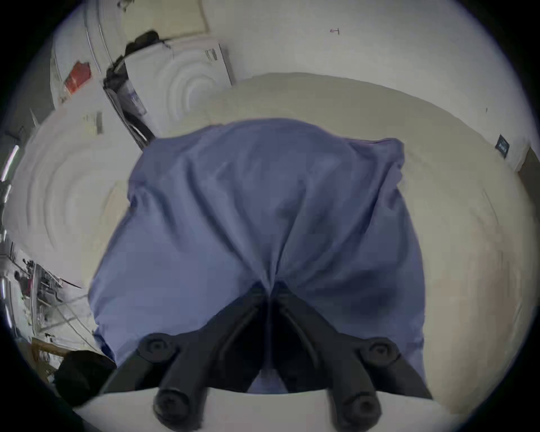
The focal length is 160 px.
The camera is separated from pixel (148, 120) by 15.8 inches.
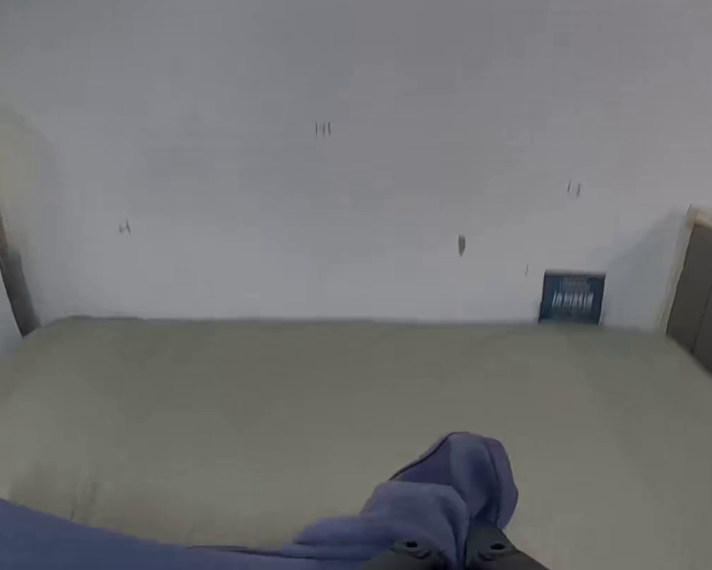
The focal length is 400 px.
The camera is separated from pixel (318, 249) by 40.4 inches.
